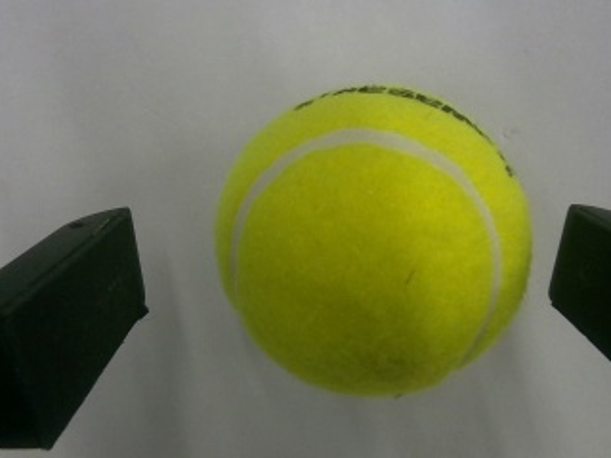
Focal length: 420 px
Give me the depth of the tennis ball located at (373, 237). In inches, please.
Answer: Close to 2.5 inches.
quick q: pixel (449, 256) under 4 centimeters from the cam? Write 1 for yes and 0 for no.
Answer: 0
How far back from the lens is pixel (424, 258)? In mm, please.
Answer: Approximately 63 millimeters.
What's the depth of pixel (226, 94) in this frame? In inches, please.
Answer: About 5.1 inches.
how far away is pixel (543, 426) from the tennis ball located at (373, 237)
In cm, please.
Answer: Roughly 10.7 centimeters in a straight line.
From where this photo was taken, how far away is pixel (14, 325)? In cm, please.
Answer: About 5.6 centimeters from the camera.
